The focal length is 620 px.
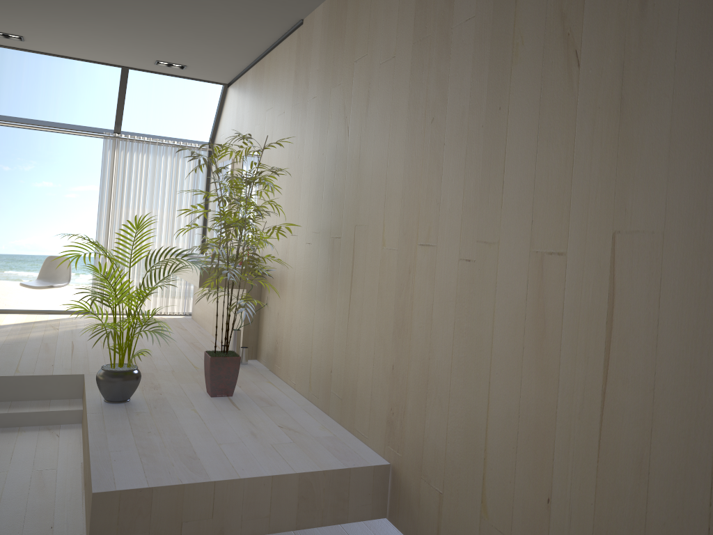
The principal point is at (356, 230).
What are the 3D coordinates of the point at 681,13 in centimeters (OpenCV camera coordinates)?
(91, -61, 173)

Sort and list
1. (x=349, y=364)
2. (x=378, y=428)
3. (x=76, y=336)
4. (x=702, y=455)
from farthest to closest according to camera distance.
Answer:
(x=76, y=336) > (x=349, y=364) > (x=378, y=428) > (x=702, y=455)

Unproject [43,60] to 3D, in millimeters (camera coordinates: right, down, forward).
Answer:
(-8128, -4401, 16007)

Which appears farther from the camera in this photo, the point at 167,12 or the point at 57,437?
the point at 167,12

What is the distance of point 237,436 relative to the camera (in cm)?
327

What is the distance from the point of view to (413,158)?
305 centimetres

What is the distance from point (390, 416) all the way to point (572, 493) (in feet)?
4.01

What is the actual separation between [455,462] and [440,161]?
1.31 meters

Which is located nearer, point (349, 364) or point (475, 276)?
point (475, 276)

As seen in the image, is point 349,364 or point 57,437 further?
point 57,437

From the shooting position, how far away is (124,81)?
22.1ft

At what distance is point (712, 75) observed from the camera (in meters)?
1.63

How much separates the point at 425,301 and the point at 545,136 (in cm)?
100

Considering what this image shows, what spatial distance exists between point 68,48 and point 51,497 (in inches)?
179

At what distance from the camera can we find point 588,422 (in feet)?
6.30

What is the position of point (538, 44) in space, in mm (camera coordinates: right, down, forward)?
(669, -684, 2263)

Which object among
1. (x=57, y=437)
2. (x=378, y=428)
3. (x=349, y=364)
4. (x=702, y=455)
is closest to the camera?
(x=702, y=455)

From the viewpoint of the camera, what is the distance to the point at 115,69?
54.7ft

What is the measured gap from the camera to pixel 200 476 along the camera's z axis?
2701 millimetres

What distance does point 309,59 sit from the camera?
4577mm

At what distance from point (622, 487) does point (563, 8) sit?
157 cm

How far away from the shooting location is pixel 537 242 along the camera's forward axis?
7.20ft

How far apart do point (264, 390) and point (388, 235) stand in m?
1.70
